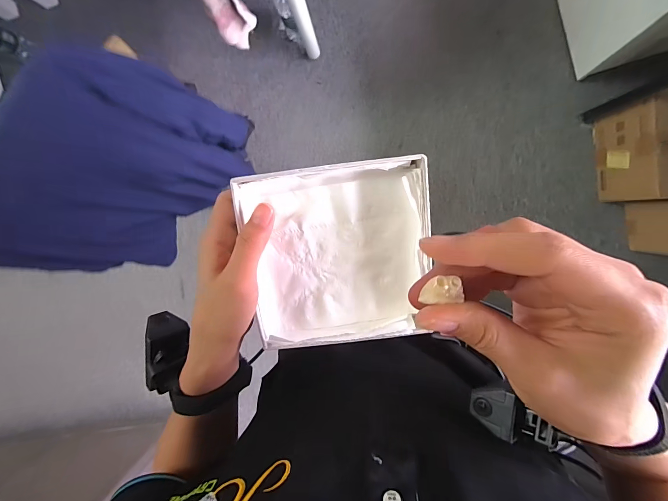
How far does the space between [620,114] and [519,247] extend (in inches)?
53.82

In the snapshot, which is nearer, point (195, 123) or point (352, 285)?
point (352, 285)

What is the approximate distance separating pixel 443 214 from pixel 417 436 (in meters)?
1.133

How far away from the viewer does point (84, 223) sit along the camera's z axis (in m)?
0.796

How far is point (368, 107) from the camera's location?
4.118 ft

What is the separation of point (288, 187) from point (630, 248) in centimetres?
144.2

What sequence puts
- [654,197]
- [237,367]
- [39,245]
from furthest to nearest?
[654,197], [39,245], [237,367]

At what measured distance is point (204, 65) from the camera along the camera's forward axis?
1342 millimetres

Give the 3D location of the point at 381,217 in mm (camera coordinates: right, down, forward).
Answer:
(33, -23, 229)

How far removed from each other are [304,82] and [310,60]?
8.1 centimetres

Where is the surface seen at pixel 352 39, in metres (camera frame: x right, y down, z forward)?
(0.070, -0.798, 1.237)

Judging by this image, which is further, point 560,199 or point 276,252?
point 560,199

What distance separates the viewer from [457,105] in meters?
1.217

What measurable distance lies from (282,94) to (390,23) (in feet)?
1.579

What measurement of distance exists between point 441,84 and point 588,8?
46.7cm

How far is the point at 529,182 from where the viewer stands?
121.6 cm

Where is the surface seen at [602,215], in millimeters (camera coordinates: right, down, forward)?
(971, -128, 1180)

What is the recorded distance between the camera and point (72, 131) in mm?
682

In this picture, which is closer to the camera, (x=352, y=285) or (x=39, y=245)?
(x=352, y=285)

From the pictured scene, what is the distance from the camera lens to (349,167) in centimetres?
20.6

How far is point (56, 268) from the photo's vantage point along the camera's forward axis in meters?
0.794

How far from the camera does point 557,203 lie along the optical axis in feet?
3.924

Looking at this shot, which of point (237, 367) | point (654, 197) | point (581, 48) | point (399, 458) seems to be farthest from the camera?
point (581, 48)
